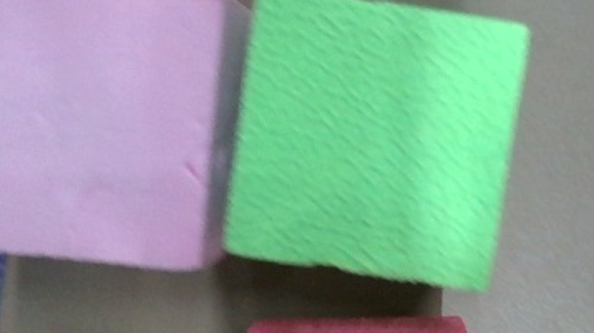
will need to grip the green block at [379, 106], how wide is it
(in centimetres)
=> My estimate is 6.1 cm.
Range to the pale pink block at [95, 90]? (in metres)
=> Maybe 0.142 m.
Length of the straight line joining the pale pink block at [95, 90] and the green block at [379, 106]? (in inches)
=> About 2.5 in, straight-line.
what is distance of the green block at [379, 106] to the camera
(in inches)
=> Somewhere near 5.7 in.
